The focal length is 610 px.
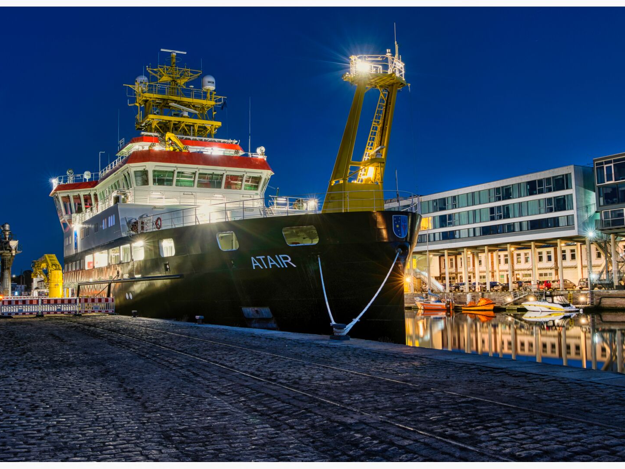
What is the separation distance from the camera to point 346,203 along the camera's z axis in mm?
21041

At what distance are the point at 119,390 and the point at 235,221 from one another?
11.2 metres

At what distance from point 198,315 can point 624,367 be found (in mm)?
14286

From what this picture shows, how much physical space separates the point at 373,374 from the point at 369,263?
832 cm

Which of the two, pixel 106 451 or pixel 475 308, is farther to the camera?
pixel 475 308

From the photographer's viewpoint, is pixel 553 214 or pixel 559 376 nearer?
pixel 559 376

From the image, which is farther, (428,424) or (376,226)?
(376,226)

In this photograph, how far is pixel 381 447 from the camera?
5454 millimetres

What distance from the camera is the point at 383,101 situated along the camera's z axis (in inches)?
893

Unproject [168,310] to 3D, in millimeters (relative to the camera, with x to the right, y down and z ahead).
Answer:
(-5568, 2951, 23530)

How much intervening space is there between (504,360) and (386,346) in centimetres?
280

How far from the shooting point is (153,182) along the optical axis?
26.0 metres

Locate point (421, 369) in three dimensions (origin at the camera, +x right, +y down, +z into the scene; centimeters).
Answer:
(181, 224, 1008)

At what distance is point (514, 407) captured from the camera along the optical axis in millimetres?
6922

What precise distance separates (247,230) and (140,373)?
937cm

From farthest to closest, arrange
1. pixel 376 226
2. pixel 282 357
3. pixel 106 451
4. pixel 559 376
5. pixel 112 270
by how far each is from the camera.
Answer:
pixel 112 270 > pixel 376 226 > pixel 282 357 > pixel 559 376 > pixel 106 451

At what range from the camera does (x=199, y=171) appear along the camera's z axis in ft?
85.6

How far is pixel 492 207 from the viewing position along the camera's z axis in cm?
6602

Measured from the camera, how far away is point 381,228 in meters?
17.6

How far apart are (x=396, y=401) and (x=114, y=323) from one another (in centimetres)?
1595

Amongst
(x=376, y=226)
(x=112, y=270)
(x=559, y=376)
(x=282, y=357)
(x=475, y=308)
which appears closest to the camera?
(x=559, y=376)

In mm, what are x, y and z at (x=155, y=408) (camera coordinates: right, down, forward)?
(-1842, 2044, 7158)

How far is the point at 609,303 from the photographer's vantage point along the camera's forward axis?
47502mm
